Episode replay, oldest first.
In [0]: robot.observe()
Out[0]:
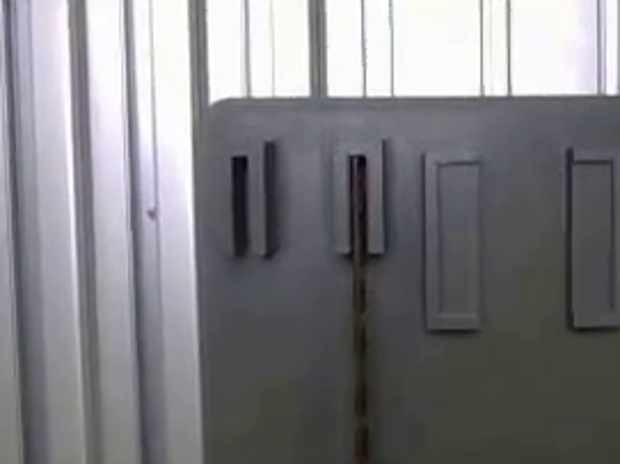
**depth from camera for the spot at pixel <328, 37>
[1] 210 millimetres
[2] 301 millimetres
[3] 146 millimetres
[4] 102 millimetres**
2

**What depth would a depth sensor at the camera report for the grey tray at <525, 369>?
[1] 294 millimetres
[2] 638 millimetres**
1

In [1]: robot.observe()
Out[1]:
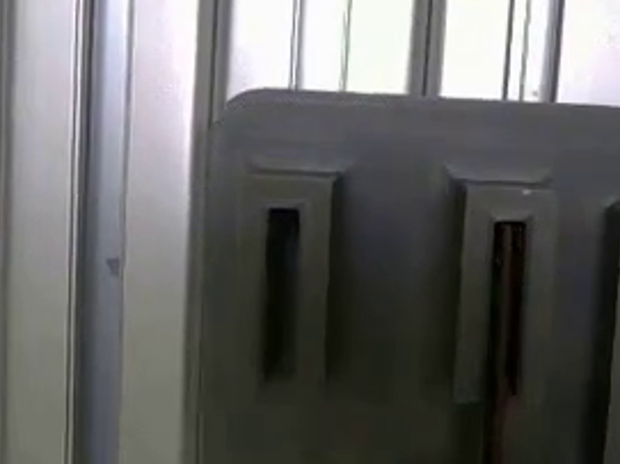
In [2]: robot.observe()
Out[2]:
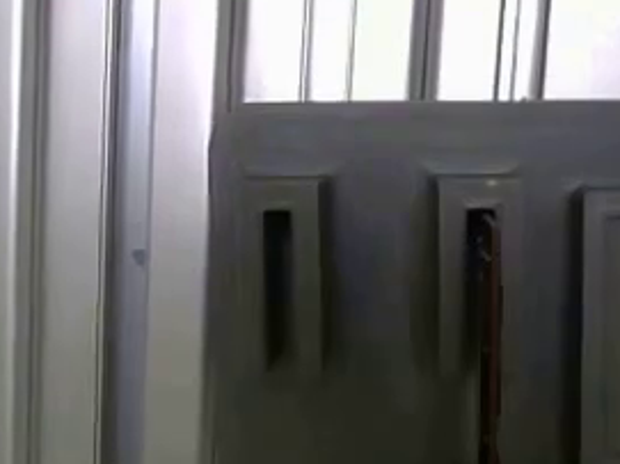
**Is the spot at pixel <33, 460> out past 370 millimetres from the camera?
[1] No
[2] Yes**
1

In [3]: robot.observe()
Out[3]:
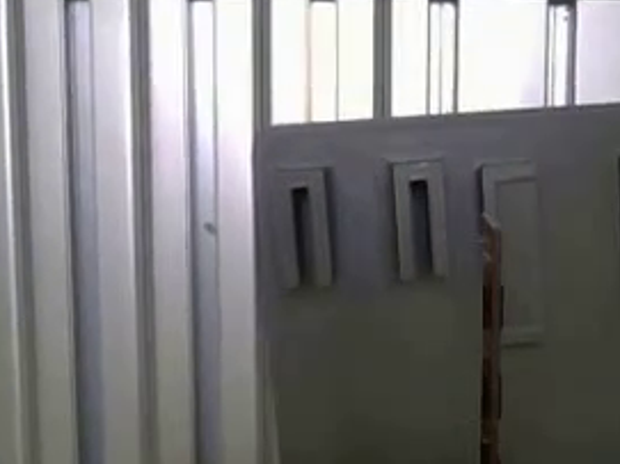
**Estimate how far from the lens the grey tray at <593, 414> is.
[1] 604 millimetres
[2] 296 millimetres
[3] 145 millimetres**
2

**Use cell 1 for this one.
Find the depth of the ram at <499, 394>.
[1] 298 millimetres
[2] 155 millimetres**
2

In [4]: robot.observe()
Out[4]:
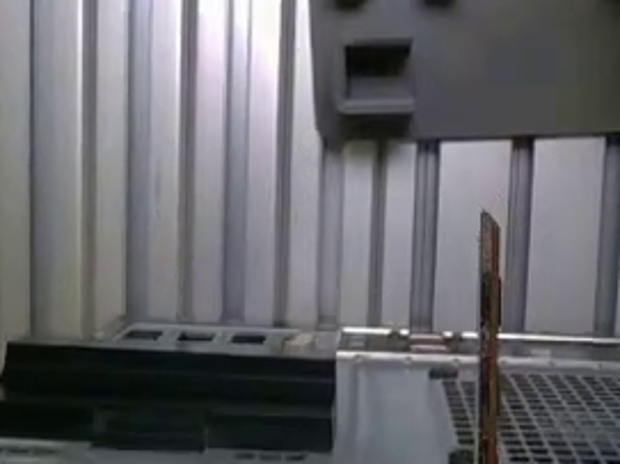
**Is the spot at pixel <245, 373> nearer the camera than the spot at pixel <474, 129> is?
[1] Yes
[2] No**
1

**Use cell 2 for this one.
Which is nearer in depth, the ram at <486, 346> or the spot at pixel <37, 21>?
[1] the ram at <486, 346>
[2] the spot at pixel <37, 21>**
1

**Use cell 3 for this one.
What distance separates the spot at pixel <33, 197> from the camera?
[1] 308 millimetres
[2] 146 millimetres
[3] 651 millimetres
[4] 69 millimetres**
1

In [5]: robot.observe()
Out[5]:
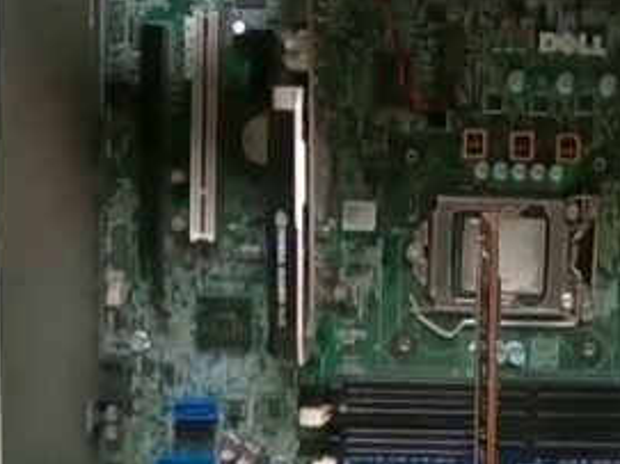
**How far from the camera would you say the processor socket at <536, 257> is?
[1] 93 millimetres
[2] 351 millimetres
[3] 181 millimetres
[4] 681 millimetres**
2

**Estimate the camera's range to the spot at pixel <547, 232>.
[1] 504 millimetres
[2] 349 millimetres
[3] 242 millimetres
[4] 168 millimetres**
2

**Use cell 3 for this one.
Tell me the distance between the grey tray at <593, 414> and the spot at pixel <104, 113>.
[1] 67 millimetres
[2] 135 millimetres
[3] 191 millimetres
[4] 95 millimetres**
3

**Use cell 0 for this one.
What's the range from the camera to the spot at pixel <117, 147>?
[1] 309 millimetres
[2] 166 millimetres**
1

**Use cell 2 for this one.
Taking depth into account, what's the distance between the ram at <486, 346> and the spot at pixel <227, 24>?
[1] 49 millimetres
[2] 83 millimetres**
2

